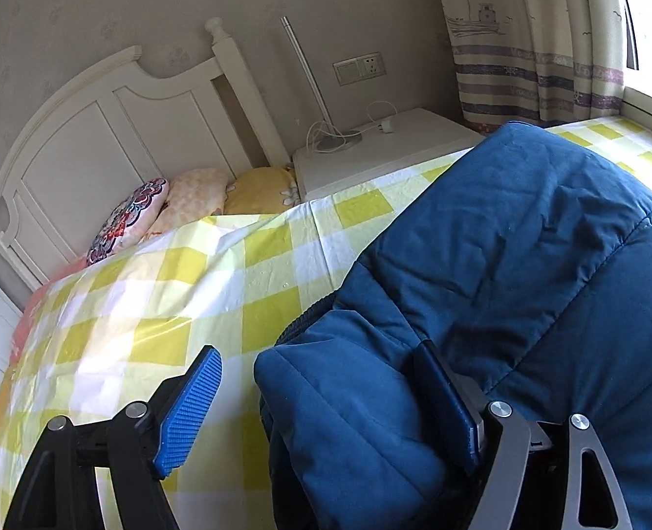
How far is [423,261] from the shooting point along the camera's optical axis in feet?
0.437

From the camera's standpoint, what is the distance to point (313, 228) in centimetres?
33.7

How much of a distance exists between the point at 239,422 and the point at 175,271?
0.669 feet

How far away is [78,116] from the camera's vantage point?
0.709 meters

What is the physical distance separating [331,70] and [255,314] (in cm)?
93.2

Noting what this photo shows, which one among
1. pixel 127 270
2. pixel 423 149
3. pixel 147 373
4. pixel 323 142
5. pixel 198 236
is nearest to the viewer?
pixel 147 373

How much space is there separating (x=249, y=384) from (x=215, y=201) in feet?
2.318

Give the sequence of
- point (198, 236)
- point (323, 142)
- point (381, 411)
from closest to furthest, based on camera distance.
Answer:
point (381, 411)
point (198, 236)
point (323, 142)

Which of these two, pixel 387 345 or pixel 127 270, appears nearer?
pixel 387 345

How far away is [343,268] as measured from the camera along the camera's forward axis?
0.887 ft

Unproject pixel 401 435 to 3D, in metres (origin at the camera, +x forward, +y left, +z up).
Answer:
(0.079, -0.023, -0.051)

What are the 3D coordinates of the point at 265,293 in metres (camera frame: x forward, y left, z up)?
(0.280, 0.057, -0.026)

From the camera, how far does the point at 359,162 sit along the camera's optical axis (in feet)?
2.520

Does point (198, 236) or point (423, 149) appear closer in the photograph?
point (198, 236)

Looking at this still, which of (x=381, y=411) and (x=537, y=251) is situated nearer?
(x=381, y=411)

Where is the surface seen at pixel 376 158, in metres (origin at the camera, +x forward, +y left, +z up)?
(0.751, -0.133, 0.278)

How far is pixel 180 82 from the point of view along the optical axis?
29.92 inches

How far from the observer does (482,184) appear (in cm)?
13.8

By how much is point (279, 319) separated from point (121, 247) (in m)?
0.669

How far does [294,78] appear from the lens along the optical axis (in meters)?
0.869

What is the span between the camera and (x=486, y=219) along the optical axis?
5.00 inches

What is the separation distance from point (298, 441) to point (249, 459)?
0.388 feet

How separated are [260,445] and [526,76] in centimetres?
95.1
